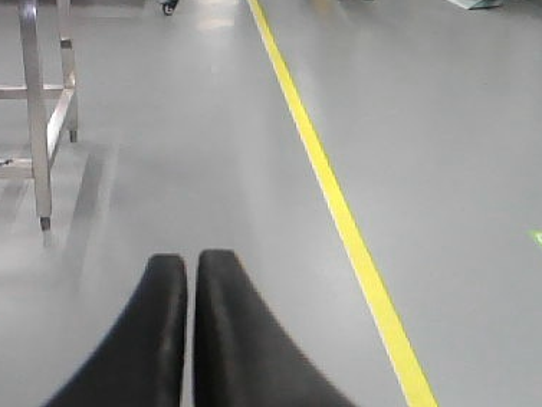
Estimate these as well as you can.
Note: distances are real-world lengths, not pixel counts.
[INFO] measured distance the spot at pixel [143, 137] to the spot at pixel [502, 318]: 4.2 feet
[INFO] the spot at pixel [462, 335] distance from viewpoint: 5.4 feet
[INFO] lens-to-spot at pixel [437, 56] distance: 11.1 feet
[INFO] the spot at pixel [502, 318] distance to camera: 5.6 feet
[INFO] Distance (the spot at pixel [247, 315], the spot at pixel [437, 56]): 11.4 feet
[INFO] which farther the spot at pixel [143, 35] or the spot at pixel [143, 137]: the spot at pixel [143, 35]
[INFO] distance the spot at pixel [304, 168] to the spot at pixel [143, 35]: 5.2 feet
